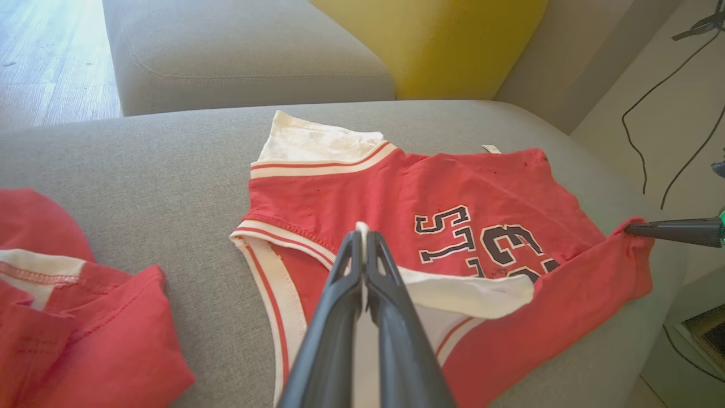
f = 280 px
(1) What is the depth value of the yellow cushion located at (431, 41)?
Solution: 25.6 inches
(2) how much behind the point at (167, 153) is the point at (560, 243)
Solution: 2.0 inches
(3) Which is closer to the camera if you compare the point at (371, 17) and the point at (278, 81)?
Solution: The point at (278, 81)
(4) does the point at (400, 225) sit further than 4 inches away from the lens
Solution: Yes
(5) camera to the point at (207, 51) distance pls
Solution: 18.7 inches
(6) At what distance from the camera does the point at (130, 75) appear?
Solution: 17.5 inches
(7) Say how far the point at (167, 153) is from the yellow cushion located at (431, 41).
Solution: 24.9 inches
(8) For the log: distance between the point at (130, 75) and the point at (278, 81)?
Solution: 9.6 inches
